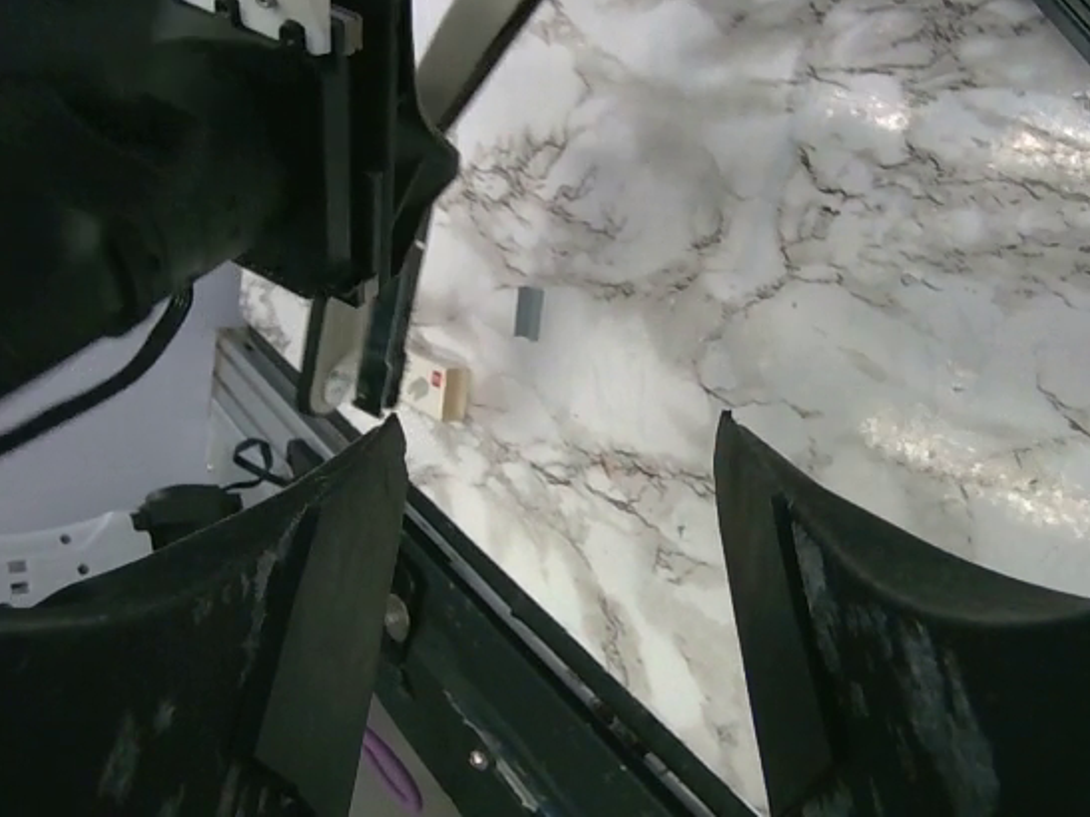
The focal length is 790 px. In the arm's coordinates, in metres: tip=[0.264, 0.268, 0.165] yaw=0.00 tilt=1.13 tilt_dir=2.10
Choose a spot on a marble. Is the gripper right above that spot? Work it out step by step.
Marble: pixel (806, 174)
Where the gripper would land: (917, 407)
Gap right in the image ≈ -0.037 m
Gap up in the image ≈ 0.082 m
Image right, in the arm's axes = (cos(yaw), sin(yaw)) = (cos(0.00), sin(0.00)) = (1.000, 0.000)
Image up, in the arm's axes = (-sin(yaw), cos(yaw)) = (0.000, 1.000)
Move = gap right * image right + gap up * image up = -0.037 * (1.000, 0.000) + 0.082 * (0.000, 1.000) = (-0.037, 0.082) m
Target = tip + move = (0.264, 0.268) + (-0.037, 0.082) = (0.227, 0.350) m
Length of the move = sqrt((-0.037)^2 + 0.082^2) = 0.090 m
Lined up (within 0.02 m)? 0.090 >= 0.02, so no
